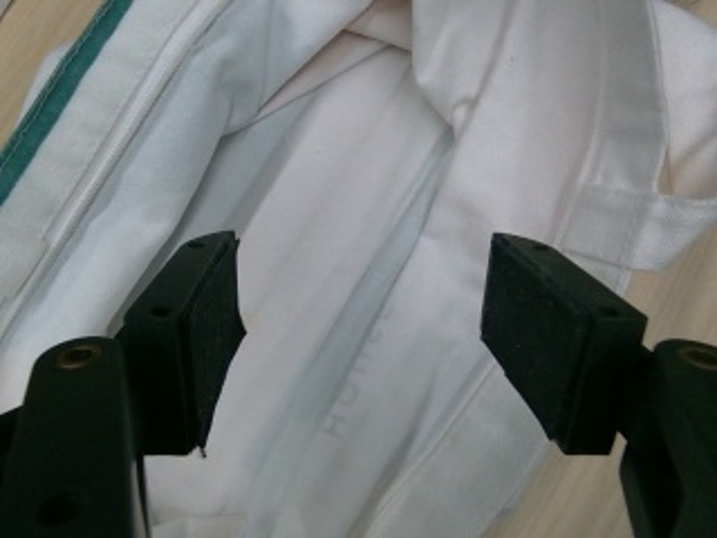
Work out how far the spot at pixel (x=3, y=63) is from the camera's viewpoint. I need it in mm. Reply in plain English. The camera sees the spot at pixel (x=3, y=63) at a depth of 262 millimeters.
What's the distance from my viewpoint to the white bag at pixel (x=350, y=225) in mm? Reply in plain English. The z-distance from the camera to the white bag at pixel (x=350, y=225) is 219 millimeters.
From this vantage point, how far off is the spot at pixel (x=402, y=225) in mm? Reply in plain English. The spot at pixel (x=402, y=225) sits 210 millimeters from the camera.
Compare the depth of the spot at pixel (x=455, y=124) and the spot at pixel (x=247, y=187); which is closer to the camera? Reply in plain English. Out of the spot at pixel (x=455, y=124) and the spot at pixel (x=247, y=187), closest to the camera is the spot at pixel (x=455, y=124).
Depth to the spot at pixel (x=303, y=232), please. I need it in mm. Reply in plain English. From the viewpoint of this photo, the spot at pixel (x=303, y=232) is 220 millimeters away.
What is the Euclidean distance between the spot at pixel (x=207, y=469) and the white bag at pixel (x=350, y=225) in mm? Reply in plain English. The vector from the spot at pixel (x=207, y=469) to the white bag at pixel (x=350, y=225) has a length of 121 millimeters.
distance camera the spot at pixel (x=207, y=469)
I need it in mm. Reply in plain English. The spot at pixel (x=207, y=469) sits 201 millimeters from the camera.
